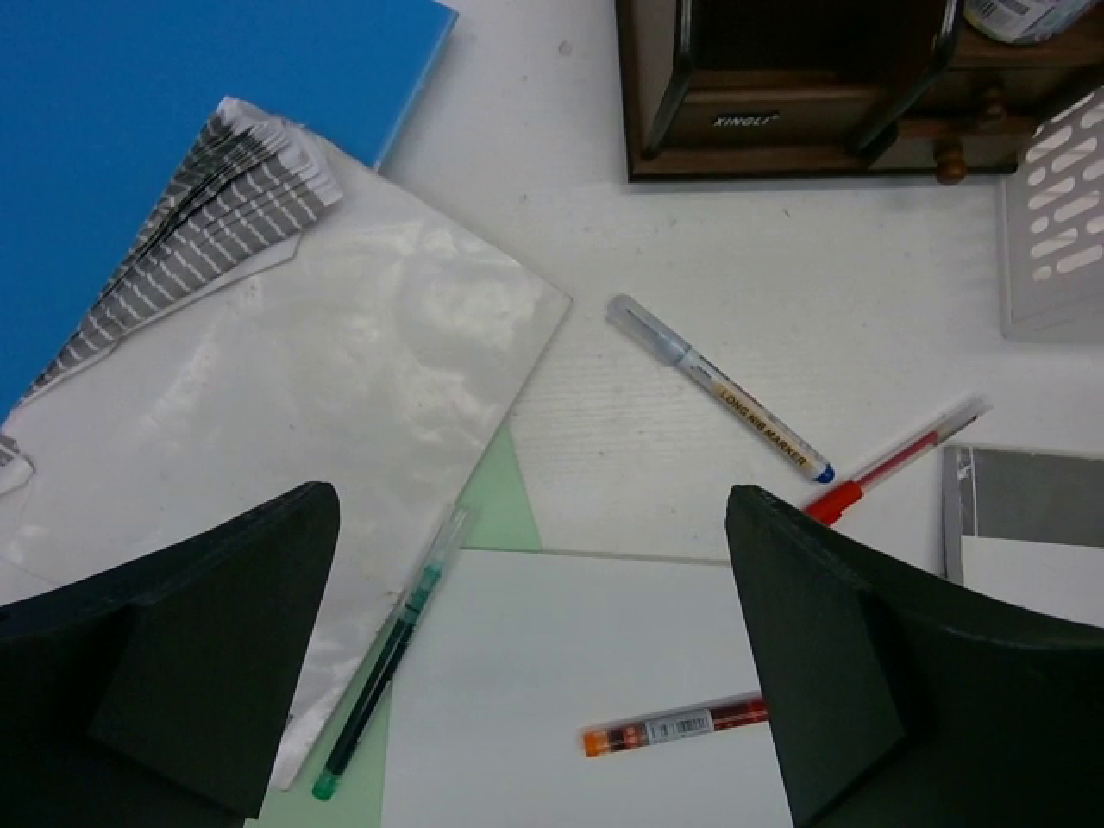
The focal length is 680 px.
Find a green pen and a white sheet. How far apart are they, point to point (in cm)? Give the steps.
Green pen: pixel (445, 542), depth ≈ 30.7 cm
White sheet: pixel (363, 366), depth ≈ 30.0 cm
Difference across the image ≈ 8.7 cm
Depth difference = 30.7 - 30.0 = 0.7 cm
Distance = √(difference across the image² + depth difference²) = √(8.7² + 0.7²) = 8.7 cm
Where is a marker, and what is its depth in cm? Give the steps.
Location: (627, 314)
Edges: (610, 302), (834, 477)
Apparent size = √((834 - 610)² + (477 - 302)²) = 284 px
True size ≈ 13.5 cm
Distance = focal length × true size / apparent size = 680 × 13.5 / 284 = 32.3 cm
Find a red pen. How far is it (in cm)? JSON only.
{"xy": [830, 508], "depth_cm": 31.9}
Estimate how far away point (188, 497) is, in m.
0.287
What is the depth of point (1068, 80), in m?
0.277
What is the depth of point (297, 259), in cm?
29.3
